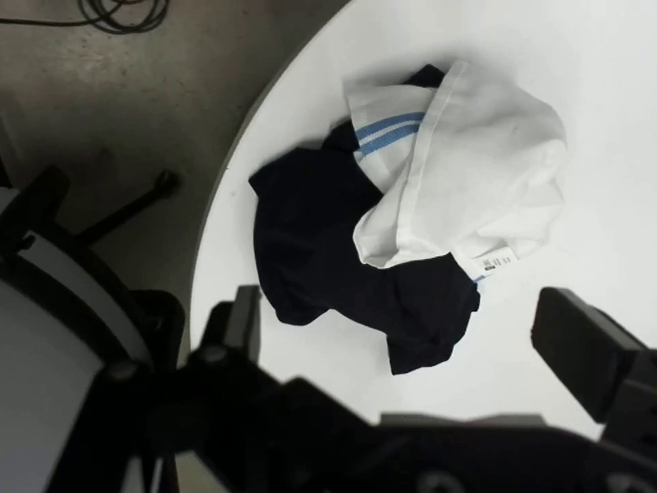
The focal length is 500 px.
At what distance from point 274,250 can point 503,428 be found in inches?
16.29

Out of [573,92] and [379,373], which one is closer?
[573,92]

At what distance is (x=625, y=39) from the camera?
0.562 m

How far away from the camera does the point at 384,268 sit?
1.494ft

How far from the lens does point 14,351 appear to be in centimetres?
47.0

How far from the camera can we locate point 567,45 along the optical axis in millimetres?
543

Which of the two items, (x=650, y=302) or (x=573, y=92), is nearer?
(x=573, y=92)

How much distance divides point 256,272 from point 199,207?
2.281ft

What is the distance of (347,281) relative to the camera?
1.602 feet

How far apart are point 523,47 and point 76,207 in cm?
95.3

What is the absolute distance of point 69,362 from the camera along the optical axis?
1.790 feet

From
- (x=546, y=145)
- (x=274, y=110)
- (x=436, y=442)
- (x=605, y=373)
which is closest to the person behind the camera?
(x=436, y=442)

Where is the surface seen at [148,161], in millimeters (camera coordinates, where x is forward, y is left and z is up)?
(1107, 405, 191)

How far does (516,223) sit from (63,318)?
51.8 cm

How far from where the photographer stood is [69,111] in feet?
3.345

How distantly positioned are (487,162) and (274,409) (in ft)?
1.134

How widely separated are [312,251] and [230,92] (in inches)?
29.40

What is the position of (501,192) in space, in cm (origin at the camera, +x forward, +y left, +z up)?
(39.7, -13.4, 4.2)

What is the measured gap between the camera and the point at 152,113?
107.5 centimetres

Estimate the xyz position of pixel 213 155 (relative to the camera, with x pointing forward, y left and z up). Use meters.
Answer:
(1.147, 0.265, 0.210)

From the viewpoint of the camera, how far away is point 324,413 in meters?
0.089

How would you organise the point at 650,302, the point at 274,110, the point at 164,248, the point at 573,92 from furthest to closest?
the point at 164,248
the point at 650,302
the point at 573,92
the point at 274,110

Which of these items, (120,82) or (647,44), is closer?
(647,44)
